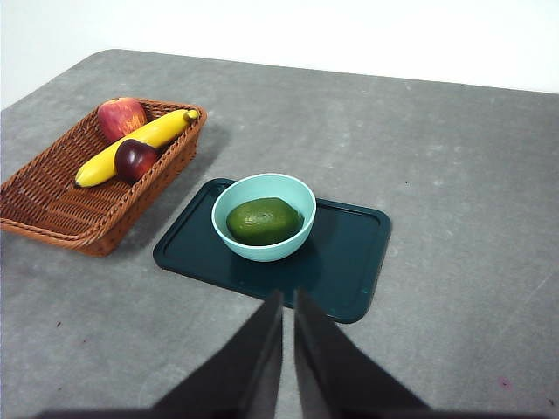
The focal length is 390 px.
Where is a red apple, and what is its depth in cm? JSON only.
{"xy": [120, 115], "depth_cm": 59.9}
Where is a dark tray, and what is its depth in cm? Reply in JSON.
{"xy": [336, 265], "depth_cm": 45.3}
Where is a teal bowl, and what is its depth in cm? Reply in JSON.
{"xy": [266, 185], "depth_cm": 49.4}
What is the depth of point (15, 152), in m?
0.691
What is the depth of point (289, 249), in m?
0.437
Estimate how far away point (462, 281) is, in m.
0.427
